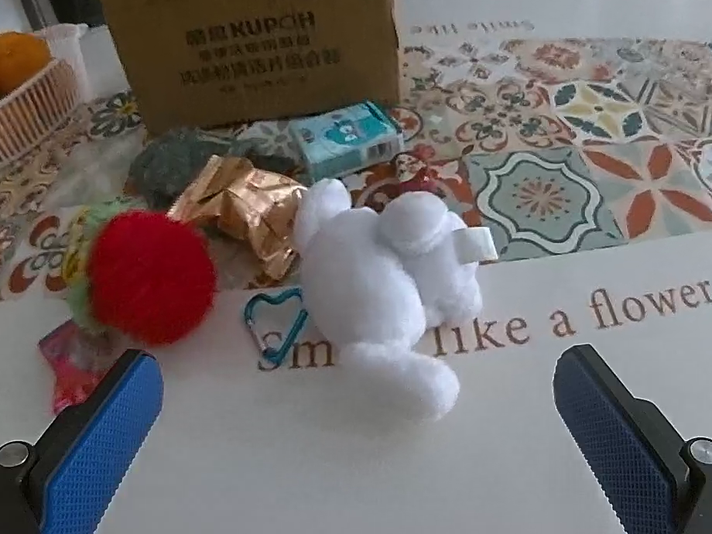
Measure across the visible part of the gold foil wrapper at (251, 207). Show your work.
True size: about 5.1 cm
Endpoints: (231, 238), (274, 172)
Size in the image = sqrt((274 - 231)^2 + (238 - 172)^2) = 79 px
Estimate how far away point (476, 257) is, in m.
0.222
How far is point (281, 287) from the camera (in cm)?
28.0
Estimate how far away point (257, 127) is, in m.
0.403
